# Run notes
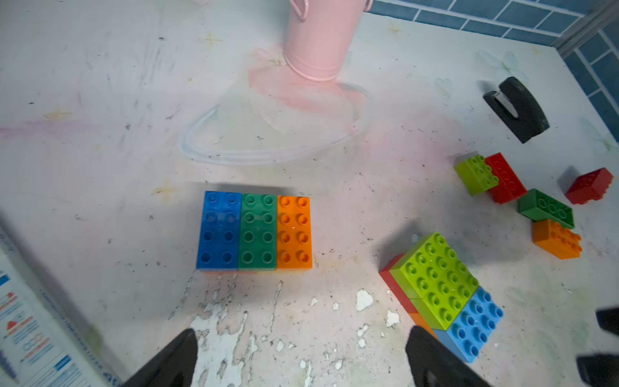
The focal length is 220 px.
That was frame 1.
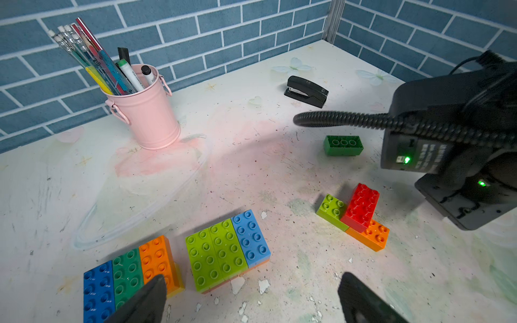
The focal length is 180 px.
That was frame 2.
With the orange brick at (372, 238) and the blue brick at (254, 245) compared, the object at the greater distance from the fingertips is the orange brick.
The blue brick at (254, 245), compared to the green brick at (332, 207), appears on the left side in the image.
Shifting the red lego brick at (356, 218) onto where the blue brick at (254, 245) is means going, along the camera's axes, 14.2 cm to the left, 2.8 cm down and 1.8 cm back.
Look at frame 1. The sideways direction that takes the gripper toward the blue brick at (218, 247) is left.
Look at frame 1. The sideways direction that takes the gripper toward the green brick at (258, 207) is left.
